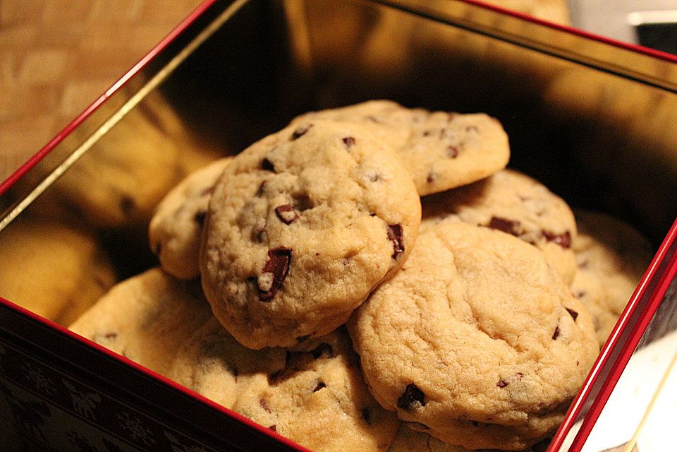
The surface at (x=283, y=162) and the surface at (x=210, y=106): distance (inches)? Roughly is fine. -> 3 inches
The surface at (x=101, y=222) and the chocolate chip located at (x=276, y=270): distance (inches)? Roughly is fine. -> 4 inches
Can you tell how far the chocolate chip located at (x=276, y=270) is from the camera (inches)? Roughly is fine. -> 12 inches
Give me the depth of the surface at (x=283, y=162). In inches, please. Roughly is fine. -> 13 inches
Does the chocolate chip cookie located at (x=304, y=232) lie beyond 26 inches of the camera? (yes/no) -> No
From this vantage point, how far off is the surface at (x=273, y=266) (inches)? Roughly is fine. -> 12 inches
